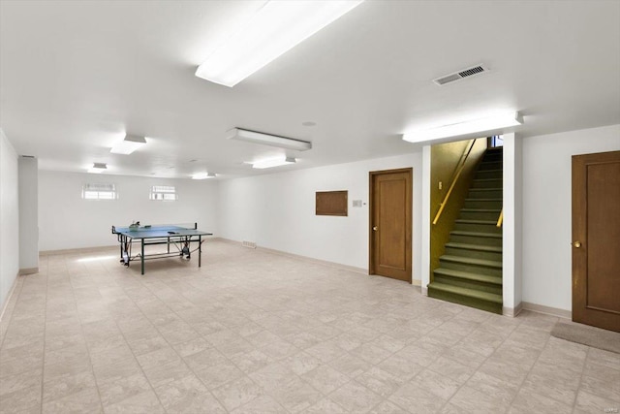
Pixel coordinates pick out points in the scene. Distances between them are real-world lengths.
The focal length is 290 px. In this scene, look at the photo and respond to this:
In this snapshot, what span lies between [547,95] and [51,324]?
19.8ft

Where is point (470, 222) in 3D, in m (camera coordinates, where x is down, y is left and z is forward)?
(0.29, -2.98, 5.42)

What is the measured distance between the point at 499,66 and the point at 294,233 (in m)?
6.71

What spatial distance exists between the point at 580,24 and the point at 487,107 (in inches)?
57.1

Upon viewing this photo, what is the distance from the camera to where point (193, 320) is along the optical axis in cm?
379

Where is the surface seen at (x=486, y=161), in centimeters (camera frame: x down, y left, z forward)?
(-102, -398, 657)

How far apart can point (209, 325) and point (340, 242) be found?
399cm

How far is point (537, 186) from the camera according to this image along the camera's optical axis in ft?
13.8

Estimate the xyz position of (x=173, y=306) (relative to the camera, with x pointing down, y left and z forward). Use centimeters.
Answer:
(147, 200, 429)

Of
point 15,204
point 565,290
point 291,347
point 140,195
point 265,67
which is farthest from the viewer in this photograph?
point 140,195

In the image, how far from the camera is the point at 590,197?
12.4 feet

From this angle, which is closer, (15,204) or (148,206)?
(15,204)

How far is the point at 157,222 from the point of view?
425 inches

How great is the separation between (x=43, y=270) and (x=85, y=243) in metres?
2.92

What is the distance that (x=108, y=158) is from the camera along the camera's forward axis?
6430 mm

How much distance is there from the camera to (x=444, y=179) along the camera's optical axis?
530cm

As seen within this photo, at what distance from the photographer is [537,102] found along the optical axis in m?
2.87

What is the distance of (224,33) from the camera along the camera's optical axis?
172cm

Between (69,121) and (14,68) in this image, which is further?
(69,121)

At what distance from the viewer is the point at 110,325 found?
3.63 metres

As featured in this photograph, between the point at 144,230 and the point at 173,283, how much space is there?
3.14 metres

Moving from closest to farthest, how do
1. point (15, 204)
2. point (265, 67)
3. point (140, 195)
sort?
point (265, 67) < point (15, 204) < point (140, 195)

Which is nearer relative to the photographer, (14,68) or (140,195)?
(14,68)
